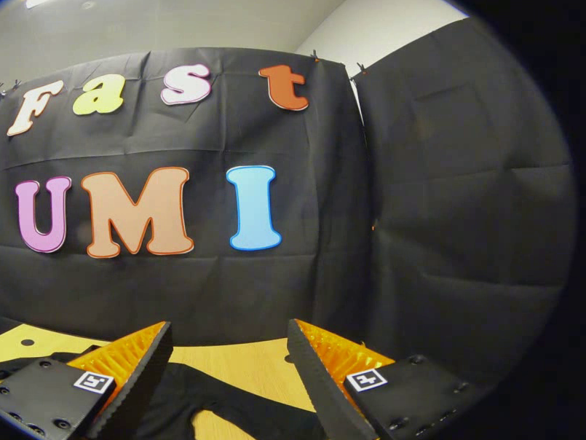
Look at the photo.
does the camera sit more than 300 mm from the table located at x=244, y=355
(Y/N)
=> Y
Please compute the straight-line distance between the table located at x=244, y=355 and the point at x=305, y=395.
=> 245 mm
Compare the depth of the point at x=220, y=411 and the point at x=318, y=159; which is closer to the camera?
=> the point at x=220, y=411
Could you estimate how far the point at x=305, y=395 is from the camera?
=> 379 mm
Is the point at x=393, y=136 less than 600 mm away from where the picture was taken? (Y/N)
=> N
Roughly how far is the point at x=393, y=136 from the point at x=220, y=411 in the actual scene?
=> 1081 mm
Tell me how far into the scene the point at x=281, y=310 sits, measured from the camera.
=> 742 mm
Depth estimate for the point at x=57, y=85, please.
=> 472 mm
